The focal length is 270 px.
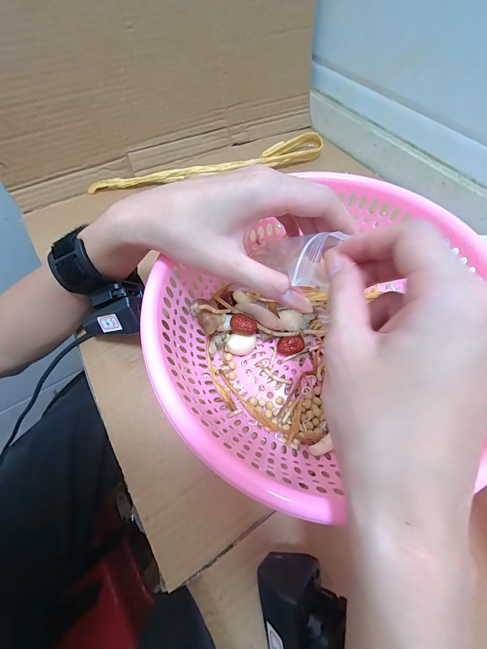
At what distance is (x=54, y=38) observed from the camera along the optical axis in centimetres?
27.6

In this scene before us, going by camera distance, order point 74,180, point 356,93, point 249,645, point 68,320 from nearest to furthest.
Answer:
1. point 249,645
2. point 68,320
3. point 74,180
4. point 356,93

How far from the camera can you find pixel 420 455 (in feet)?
0.307

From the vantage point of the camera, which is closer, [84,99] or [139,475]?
[139,475]

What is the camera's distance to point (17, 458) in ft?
1.193

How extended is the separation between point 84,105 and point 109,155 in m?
0.054

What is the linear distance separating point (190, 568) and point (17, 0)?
0.506 meters

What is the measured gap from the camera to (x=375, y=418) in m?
0.103

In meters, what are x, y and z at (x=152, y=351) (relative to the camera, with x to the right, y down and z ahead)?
(-0.060, 0.018, 0.177)

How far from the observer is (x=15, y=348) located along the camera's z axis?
0.854ft

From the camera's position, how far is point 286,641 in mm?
137

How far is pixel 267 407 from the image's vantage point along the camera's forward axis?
0.769 feet

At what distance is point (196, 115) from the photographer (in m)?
0.391

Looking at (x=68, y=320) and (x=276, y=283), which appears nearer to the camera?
(x=276, y=283)

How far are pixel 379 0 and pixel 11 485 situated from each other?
31.40 inches

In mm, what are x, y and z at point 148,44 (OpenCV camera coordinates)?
(-113, -335, 318)

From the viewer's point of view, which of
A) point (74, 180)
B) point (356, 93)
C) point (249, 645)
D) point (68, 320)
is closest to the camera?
point (249, 645)

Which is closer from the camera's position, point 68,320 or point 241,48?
point 68,320

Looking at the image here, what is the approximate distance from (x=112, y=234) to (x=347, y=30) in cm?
46.8

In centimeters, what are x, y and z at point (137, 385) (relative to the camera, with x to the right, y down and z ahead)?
(-9.7, 5.6, 24.4)

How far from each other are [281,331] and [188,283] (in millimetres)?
97

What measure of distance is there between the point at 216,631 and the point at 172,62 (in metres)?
0.572

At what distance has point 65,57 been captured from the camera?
287 mm
